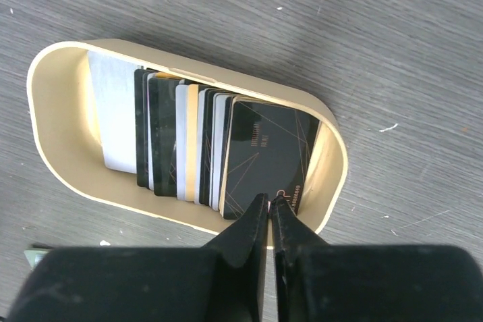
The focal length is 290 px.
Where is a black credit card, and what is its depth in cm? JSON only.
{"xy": [272, 128], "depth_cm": 17.6}
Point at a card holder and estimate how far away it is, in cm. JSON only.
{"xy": [62, 104], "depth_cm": 18.6}
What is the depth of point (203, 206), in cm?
21.0
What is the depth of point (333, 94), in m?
0.187
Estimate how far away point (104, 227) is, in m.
0.267
